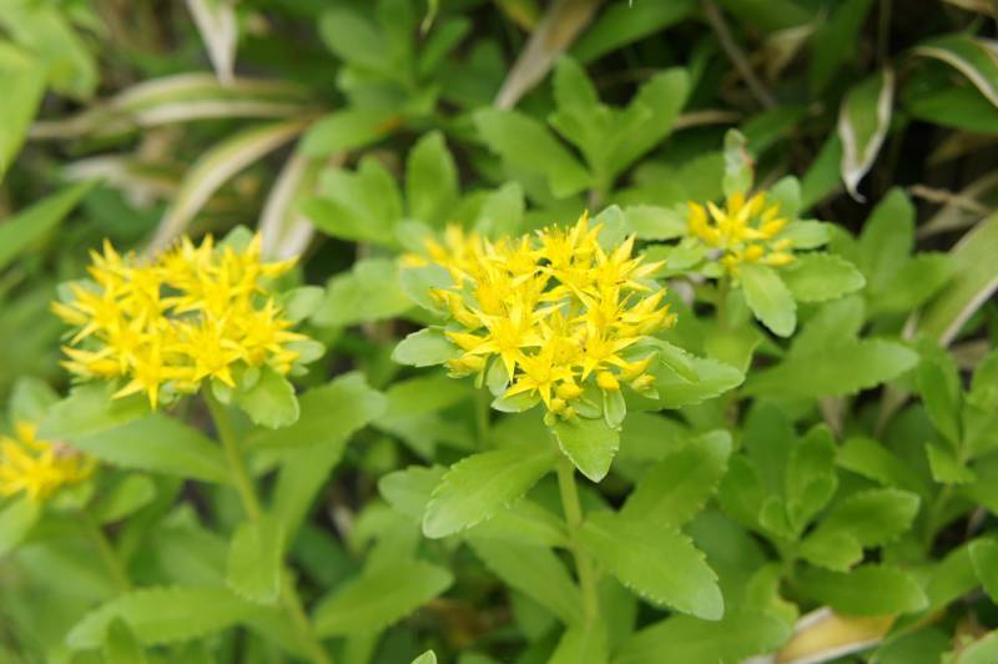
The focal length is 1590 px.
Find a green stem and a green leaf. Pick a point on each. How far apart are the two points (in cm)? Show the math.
Green stem: at (574, 538), depth ~ 32.1 cm
Green leaf: at (164, 615), depth ~ 35.1 cm
Difference across the image ~ 9.1 cm
Depth difference = 35.1 - 32.1 = 3.0 cm
Straight-line distance = sqrt(difference across the image**2 + depth difference**2) = sqrt(9.1**2 + 3.0**2) = 9.6 cm
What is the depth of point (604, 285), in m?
0.29
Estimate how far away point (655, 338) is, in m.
0.29
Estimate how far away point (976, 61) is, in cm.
37.8
